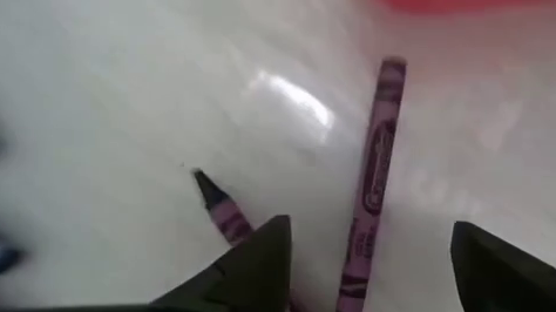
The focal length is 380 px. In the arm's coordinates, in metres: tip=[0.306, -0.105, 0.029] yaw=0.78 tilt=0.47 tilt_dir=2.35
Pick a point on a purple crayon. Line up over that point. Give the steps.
Purple crayon: at (370, 196)
Where the gripper would land: (370, 235)
Error right in the image ≈ 0.001 m
Error up in the image ≈ 0.012 m
Image right, in the arm's axes = (cos(yaw), sin(yaw)) = (cos(0.78), sin(0.78)) = (0.711, 0.703)
Image up, in the arm's axes = (-sin(yaw), cos(yaw)) = (-0.703, 0.711)
Move = error right × image right + error up × image up = 0.001 × (0.711, 0.703) + 0.012 × (-0.703, 0.711) = (-0.008, 0.009) m
Target = tip + move = (0.306, -0.105) + (-0.008, 0.009) = (0.298, -0.096) m
Length of the move = √((-0.008)² + 0.009²) = 0.012 m
Already lined up (within 0.02 m)? 0.012 < 0.02, so yes
